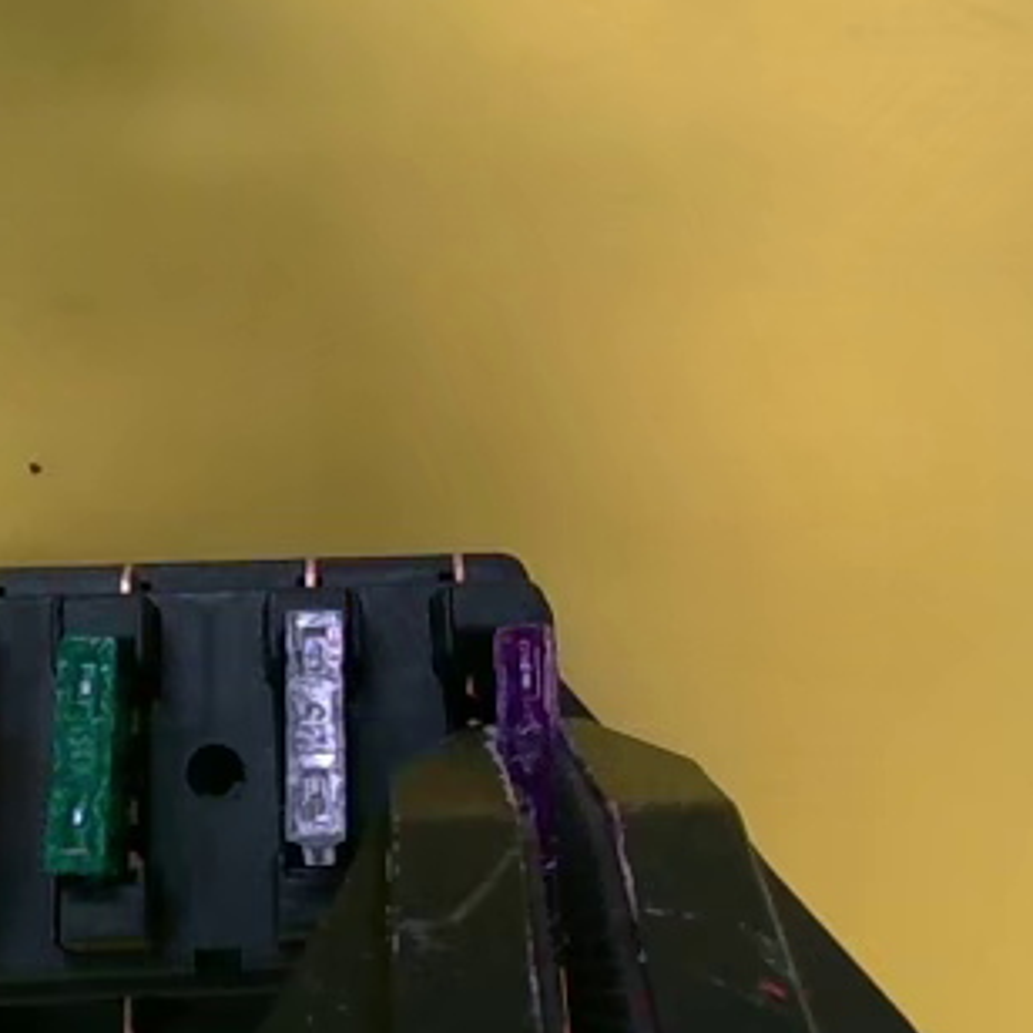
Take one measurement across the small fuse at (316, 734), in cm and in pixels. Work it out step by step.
Real size ≈ 2.3 cm
Edge pixels: (316, 612), (316, 863)
Size in the image = 863 - 612 = 251 px
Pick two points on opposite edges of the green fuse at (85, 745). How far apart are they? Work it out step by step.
Real size ≈ 2.2 cm
Edge pixels: (85, 635), (85, 877)
Size in the image = 877 - 635 = 242 px
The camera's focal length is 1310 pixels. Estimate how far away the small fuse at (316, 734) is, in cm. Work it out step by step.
Distance = focal length * real size / size in the image = 1310 * 2.3 / 251 = 12.0 cm
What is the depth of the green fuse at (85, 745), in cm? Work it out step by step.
Distance = focal length * real size / size in the image = 1310 * 2.2 / 242 = 11.9 cm
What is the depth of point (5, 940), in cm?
12.0
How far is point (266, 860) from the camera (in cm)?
12.3
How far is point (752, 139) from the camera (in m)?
0.17
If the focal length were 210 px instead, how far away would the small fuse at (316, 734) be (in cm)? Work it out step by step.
Distance = focal length * real size / size in the image = 210 * 2.3 / 251 = 1.9 cm
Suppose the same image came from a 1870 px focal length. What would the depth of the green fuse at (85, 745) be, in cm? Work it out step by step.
Distance = focal length * real size / size in the image = 1870 * 2.2 / 242 = 17.0 cm
